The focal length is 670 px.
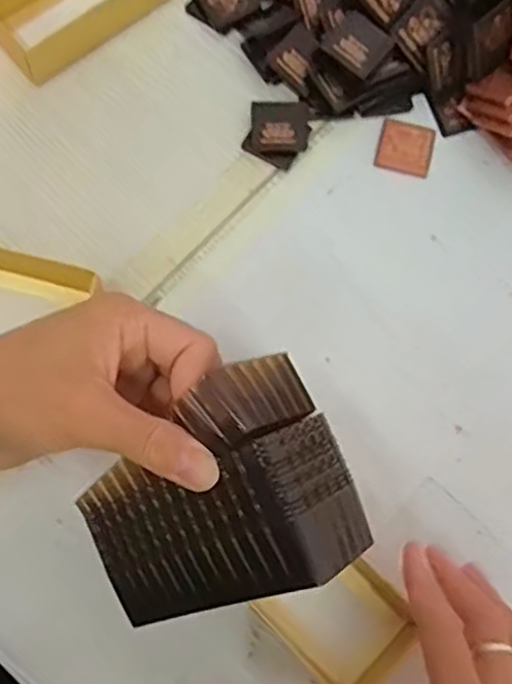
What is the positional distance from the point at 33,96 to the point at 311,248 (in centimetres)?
20.3

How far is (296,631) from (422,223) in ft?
0.848

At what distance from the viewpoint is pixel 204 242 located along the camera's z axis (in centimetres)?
41.9

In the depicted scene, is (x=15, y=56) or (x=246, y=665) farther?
(x=15, y=56)

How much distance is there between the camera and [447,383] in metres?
0.406

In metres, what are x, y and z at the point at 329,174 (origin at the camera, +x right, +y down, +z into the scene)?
(0.045, -0.102, 0.442)

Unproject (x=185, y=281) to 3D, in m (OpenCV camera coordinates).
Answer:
(-0.042, -0.035, 0.410)

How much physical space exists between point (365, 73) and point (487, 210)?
4.45 inches

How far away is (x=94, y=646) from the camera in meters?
0.338

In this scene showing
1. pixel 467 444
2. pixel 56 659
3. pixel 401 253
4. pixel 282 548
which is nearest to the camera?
pixel 282 548

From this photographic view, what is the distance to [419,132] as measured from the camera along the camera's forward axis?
0.457 m

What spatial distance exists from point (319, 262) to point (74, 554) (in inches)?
8.85

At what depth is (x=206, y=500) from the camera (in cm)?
25.3

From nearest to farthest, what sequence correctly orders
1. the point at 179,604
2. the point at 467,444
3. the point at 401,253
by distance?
the point at 179,604 → the point at 467,444 → the point at 401,253

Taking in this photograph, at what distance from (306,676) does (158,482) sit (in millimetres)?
154

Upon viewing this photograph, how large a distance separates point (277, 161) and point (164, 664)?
305 millimetres

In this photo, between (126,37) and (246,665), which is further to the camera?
(126,37)

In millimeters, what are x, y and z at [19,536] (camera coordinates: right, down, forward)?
(-130, 106, 352)

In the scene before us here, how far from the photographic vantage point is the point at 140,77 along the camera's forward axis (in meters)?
0.454

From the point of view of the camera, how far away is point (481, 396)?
1.327 feet

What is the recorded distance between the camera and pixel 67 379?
247 millimetres

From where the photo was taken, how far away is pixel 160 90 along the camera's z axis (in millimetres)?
452

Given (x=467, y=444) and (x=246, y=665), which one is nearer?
(x=246, y=665)
